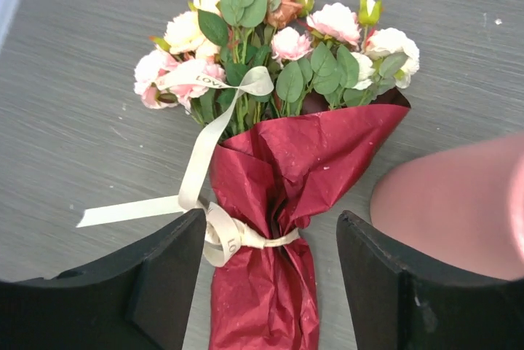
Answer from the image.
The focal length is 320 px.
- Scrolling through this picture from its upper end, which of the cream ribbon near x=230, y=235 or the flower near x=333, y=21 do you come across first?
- the flower
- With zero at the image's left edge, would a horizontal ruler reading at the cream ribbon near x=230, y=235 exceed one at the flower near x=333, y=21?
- no
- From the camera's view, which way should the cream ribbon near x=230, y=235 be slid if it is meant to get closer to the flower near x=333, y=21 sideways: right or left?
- right
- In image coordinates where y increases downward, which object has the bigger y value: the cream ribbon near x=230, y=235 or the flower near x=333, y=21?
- the cream ribbon
